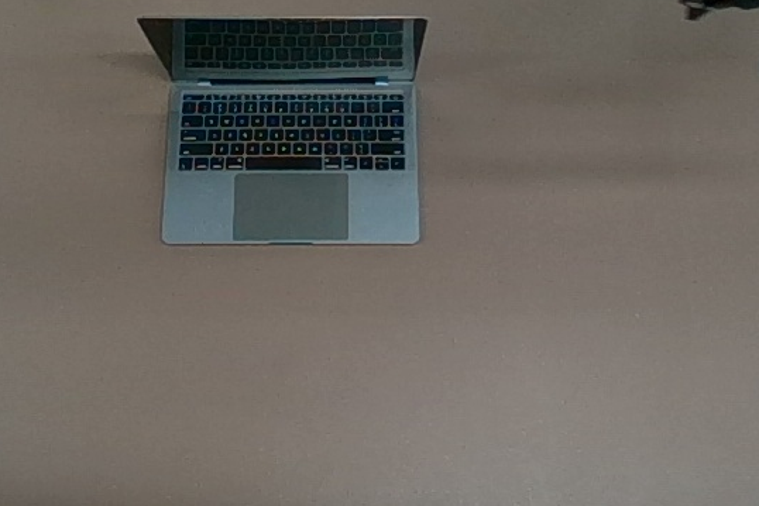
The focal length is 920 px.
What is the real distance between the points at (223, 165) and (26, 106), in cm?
26.4
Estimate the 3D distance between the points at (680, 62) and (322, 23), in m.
0.458
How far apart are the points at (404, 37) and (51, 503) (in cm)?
68.1
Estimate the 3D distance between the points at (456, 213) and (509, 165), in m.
0.093
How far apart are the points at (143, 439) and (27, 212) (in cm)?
30.8
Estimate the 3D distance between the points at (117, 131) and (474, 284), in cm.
47.4
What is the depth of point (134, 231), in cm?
109.9
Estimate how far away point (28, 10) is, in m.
1.191
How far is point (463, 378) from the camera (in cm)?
104.4
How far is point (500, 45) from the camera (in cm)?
118.2
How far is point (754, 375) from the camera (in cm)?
104.6
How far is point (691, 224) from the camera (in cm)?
110.2
